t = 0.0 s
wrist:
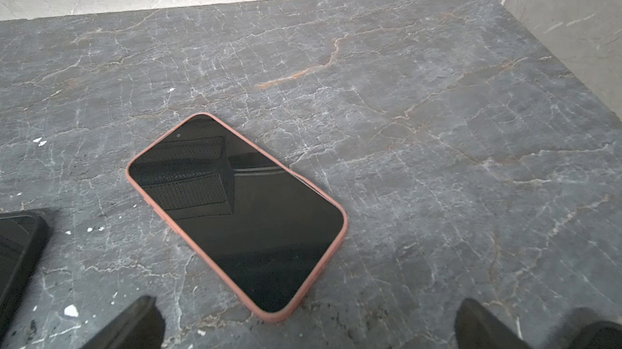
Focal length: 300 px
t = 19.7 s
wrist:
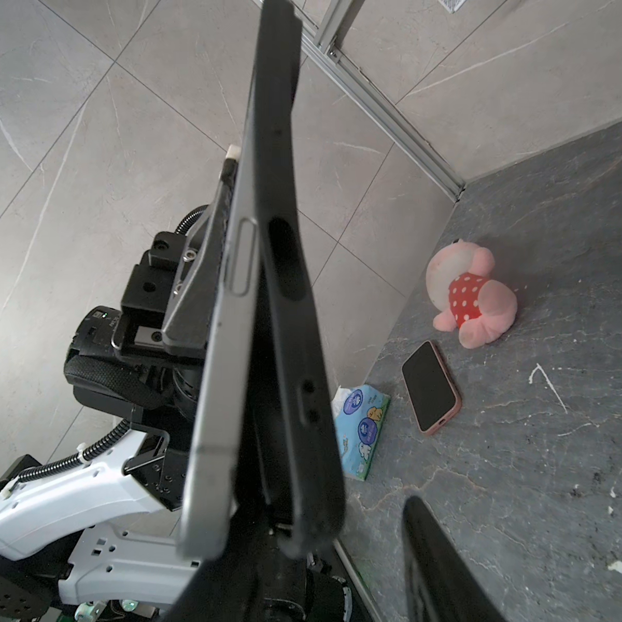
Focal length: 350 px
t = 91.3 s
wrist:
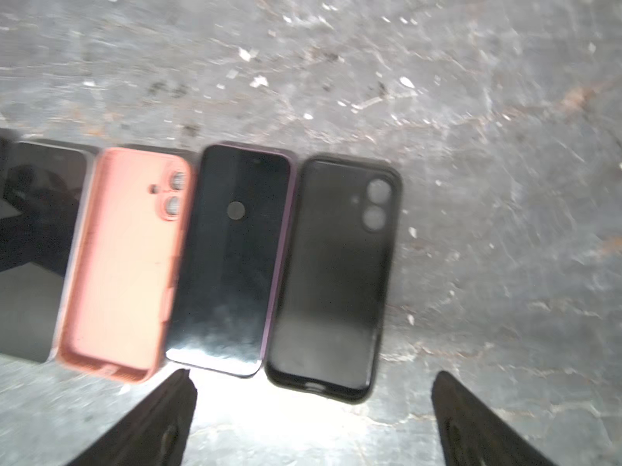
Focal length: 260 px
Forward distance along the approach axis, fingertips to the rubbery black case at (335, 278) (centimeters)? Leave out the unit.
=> 9.0
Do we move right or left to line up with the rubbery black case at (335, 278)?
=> right
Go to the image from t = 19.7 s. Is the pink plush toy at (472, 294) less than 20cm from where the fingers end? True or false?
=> False.
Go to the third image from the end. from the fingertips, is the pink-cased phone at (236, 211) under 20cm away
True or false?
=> True.
